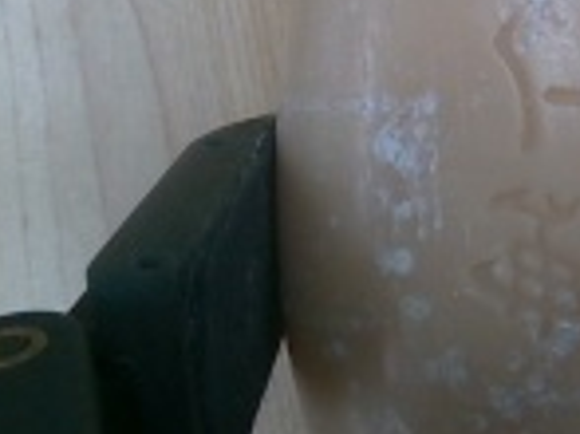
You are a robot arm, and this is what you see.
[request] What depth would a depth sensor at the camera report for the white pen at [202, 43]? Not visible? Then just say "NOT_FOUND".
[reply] NOT_FOUND
[request] What distance separates the tan oval soap bar at [554, 195] from the camera? Not visible? Then just say "NOT_FOUND".
[reply] 7.1 cm
[request] From where this photo was taken, how far away is the surface at [518, 384]?
[reply] 7.4 cm
[request] Range to the surface at [392, 41]?
[reply] 7.7 cm
